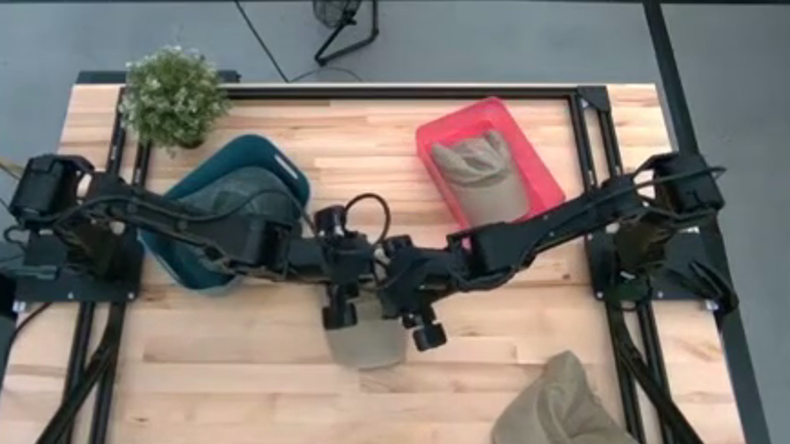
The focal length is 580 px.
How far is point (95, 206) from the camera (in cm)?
65.1
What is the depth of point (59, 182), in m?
0.685
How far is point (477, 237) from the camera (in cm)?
79.2
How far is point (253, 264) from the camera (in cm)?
72.3
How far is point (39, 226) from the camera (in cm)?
68.4
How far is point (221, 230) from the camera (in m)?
0.718
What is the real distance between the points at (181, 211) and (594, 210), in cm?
49.7
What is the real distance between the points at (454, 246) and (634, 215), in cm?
23.5
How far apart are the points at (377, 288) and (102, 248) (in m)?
0.431
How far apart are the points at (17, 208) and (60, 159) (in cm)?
7.4
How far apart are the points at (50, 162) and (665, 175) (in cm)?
73.3
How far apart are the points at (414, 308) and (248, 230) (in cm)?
28.1
